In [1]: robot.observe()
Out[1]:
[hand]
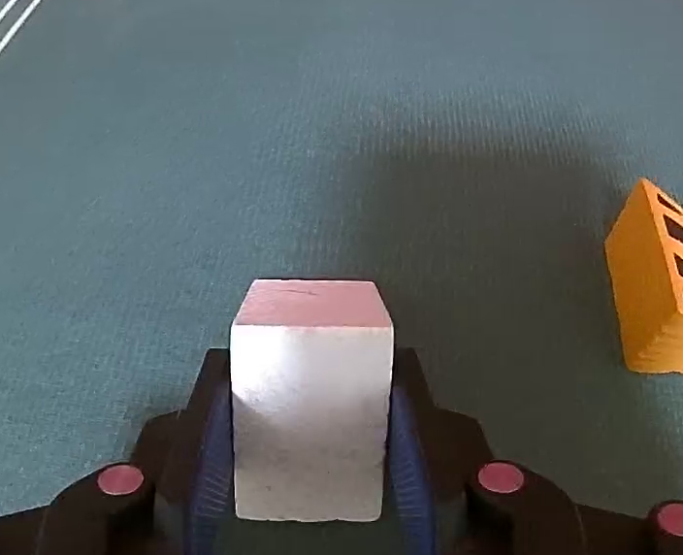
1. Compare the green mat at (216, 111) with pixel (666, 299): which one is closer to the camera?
pixel (666, 299)
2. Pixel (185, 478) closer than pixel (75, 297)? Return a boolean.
true
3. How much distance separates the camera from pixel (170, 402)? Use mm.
134
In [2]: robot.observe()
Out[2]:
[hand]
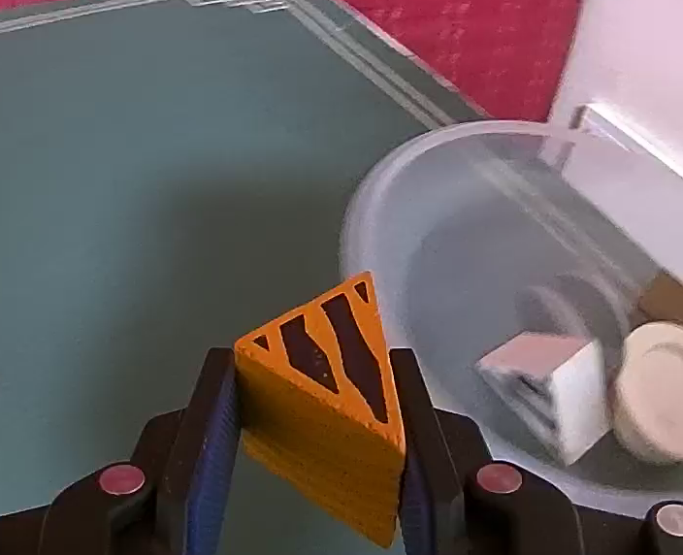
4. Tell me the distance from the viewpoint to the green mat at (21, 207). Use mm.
268
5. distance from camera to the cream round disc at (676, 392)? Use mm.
219
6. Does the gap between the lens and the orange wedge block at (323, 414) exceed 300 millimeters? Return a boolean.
false
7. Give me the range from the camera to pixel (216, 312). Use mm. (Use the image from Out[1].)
148
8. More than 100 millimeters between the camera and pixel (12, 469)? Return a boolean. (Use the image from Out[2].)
true
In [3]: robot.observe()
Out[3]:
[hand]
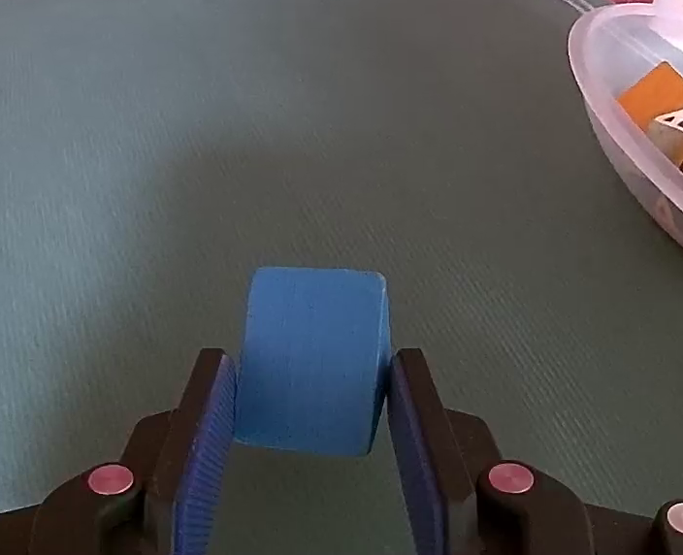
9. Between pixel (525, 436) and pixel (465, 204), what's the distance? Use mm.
91
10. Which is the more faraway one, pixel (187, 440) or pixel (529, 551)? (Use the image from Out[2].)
pixel (187, 440)
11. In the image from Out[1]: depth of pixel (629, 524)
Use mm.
77
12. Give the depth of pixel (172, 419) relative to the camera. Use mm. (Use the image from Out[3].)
97
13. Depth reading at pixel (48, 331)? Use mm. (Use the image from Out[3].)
161
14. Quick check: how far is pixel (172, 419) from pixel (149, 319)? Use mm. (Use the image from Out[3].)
78
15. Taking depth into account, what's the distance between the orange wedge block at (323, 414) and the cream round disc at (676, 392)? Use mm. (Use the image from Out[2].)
185
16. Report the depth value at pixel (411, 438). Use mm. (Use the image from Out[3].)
96
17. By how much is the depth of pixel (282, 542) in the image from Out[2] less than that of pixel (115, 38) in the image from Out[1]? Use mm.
33
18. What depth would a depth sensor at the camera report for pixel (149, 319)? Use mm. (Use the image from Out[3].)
169
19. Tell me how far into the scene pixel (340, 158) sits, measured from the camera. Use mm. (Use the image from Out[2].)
326
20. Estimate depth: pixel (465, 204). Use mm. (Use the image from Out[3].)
216
